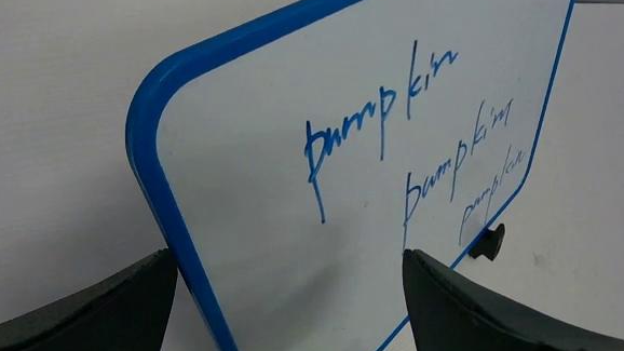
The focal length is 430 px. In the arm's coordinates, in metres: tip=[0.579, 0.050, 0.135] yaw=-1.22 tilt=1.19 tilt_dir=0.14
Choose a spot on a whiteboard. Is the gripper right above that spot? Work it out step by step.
Whiteboard: pixel (393, 164)
Going straight down, the gripper lands at: (286, 261)
Error right in the image ~ 0.048 m
Error up in the image ~ 0.045 m
Image right, in the arm's axes = (cos(yaw), sin(yaw)) = (cos(-1.22), sin(-1.22)) = (0.344, -0.939)
Image up, in the arm's axes = (-sin(yaw), cos(yaw)) = (0.939, 0.344)
Move = error right * image right + error up * image up = 0.048 * (0.344, -0.939) + 0.045 * (0.939, 0.344) = (0.059, -0.030) m
Goal = tip + move = (0.579, 0.050) + (0.059, -0.030) = (0.638, 0.020) m
Distance to move = sqrt(0.059**2 + (-0.030)**2) = 0.066 m
Lined up (within 0.02 m)? 0.066 >= 0.02, so no
